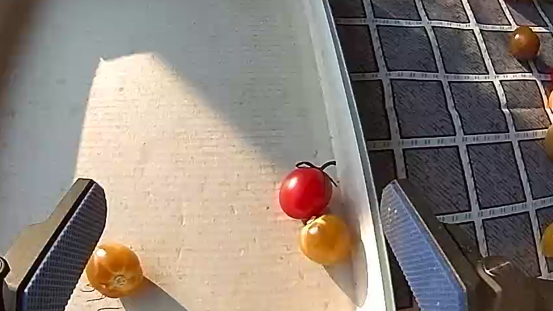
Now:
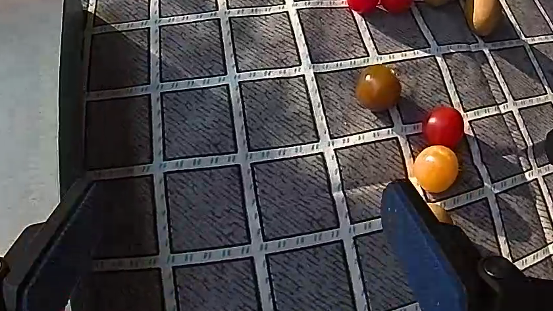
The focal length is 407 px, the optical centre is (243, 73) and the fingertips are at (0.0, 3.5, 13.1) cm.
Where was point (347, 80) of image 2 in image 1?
[500, 38]
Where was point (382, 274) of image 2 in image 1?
[537, 170]
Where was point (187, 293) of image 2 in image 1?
[415, 170]
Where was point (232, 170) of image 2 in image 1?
[436, 84]
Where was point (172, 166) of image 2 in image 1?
[395, 75]
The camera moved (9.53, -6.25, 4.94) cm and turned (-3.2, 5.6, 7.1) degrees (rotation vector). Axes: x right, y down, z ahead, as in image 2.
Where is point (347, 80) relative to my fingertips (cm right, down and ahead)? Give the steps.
In image 1: (500, 38)
Lens distortion: too large to triangulate
Depth ≈ 20.7 cm
Right of the camera = (x − centre x) × depth / focal length = (347 − 243) × 20.7 / 407 = 5.3 cm
Down from the camera = (y − centre y) × depth / focal length = (80 − 73) × 20.7 / 407 = 0.4 cm
From the fingertips = (right, down, depth) − fingertips = (5.3, 0.4, 20.7) − (0.0, 3.5, 13.1) = (5.3, -3.1, 7.6) cm
Would the fingertips close on that exact spot? no
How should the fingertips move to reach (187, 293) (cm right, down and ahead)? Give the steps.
In image 1: (415, 170)
Lens distortion: too large to triangulate
Depth ≈ 14.9 cm
Right of the camera ≈ -2.3 cm
Down from the camera ≈ 9.0 cm
From the fingertips = (right, down, depth) − fingertips = (-2.3, 9.0, 14.9) − (0.0, 3.5, 13.1) = (-2.3, 5.5, 1.8) cm
Would the fingertips close on that exact spot? no
